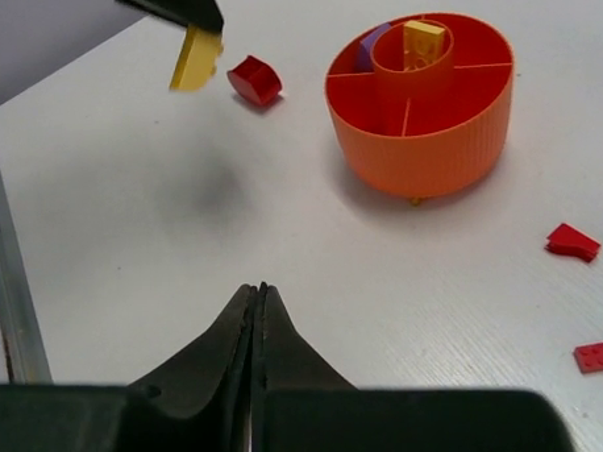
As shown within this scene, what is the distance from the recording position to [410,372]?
37.8 cm

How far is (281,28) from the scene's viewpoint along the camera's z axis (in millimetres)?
677

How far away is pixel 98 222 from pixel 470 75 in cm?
40.2

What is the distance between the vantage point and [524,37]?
1.791 ft

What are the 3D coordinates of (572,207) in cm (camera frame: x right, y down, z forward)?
(21.7, -1.5, 42.1)

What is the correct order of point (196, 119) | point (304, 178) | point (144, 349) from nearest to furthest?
point (144, 349) → point (304, 178) → point (196, 119)

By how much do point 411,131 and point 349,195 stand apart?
0.093 m

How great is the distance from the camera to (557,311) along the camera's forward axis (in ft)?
1.234

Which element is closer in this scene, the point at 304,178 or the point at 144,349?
the point at 144,349

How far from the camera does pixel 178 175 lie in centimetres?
56.6

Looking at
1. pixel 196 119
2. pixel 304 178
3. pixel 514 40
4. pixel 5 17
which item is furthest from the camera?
pixel 5 17

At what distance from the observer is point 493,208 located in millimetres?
440

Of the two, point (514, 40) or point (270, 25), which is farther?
point (270, 25)

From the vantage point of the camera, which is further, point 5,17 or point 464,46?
point 5,17

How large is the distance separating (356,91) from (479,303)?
0.203 metres

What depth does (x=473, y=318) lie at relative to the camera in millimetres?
390

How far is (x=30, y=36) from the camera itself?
0.766m

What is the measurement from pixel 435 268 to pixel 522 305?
0.231 feet

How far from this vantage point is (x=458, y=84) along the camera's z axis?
1.346 ft

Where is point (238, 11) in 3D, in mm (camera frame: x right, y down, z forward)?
(-89, -302, 729)

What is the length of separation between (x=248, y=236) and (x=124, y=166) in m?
0.207

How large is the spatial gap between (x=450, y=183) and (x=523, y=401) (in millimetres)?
407

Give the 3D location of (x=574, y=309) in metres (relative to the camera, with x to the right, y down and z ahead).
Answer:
(0.196, 0.060, 0.374)
